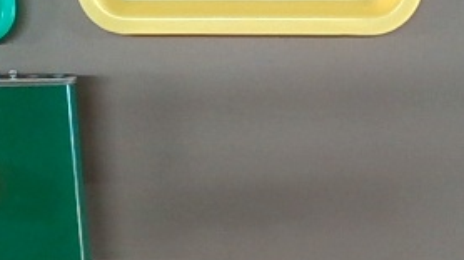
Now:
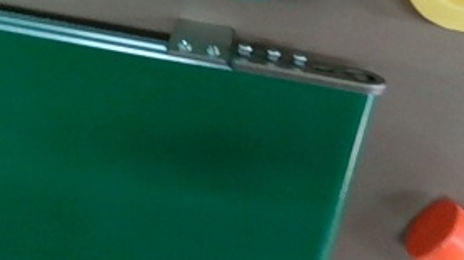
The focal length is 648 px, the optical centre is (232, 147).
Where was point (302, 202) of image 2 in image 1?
[46, 177]
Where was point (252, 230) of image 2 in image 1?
[18, 206]
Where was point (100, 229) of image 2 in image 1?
out of view
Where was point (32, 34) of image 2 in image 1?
out of view
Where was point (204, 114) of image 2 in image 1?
out of view
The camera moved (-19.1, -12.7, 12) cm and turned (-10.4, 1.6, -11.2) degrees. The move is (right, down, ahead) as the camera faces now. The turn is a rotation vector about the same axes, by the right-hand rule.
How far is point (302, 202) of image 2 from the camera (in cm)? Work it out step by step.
Match in image 1: (46, 177)
Lens distortion: small
Corrected for the turn = (46, 177) rotated by (10.4, -1.6, 11.2) degrees = (33, 20)
Parallax in x = 33 − 302 = -269 px
Pixels from centre = 33 − 232 = -199 px
Depth = (focal length × move right − pixels from centre × move ahead) / parallax = (648 × (-19.1) − (-199) × 12) / (-269) = (-12376.8 − (-2388)) / (-269) = -9988.8 / (-269) = 37.1 cm
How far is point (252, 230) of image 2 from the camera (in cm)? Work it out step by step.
Match in image 1: (18, 206)
Lens distortion: small
Corrected for the turn = (18, 206) rotated by (10.4, -1.6, 11.2) degrees = (1, 44)
Parallax in x = 1 − 252 = -251 px
Pixels from centre = 1 − 232 = -231 px
Depth = (focal length × move right − pixels from centre × move ahead) / parallax = (648 × (-19.1) − (-231) × 12) / (-251) = (-12376.8 − (-2772)) / (-251) = -9604.8 / (-251) = 38.3 cm
